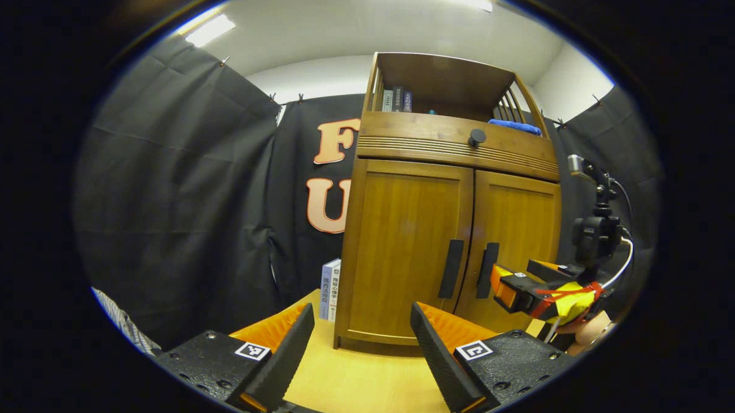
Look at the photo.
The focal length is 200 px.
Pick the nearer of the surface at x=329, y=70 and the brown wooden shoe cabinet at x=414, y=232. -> the brown wooden shoe cabinet at x=414, y=232
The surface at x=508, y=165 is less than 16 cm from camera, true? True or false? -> false
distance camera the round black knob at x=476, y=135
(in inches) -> 14.1 in
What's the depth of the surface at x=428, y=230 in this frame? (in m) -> 0.396 m
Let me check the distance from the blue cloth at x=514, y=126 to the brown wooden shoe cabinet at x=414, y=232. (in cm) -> 45.3 cm
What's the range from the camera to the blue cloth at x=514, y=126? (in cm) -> 39.2 cm
